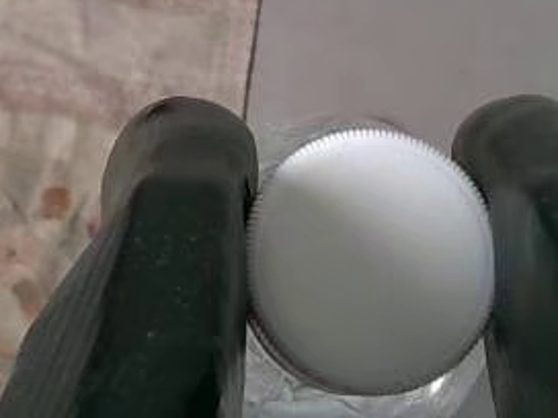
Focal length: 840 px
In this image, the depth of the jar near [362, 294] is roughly 8.3 centimeters.
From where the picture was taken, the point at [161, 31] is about 64.6 centimeters away.
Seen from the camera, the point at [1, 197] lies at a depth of 66.8 centimeters.
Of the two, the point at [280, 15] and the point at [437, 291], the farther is the point at [280, 15].
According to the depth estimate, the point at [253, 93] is 65.1 centimeters from the camera.
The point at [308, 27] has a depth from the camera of 64.2 centimeters.
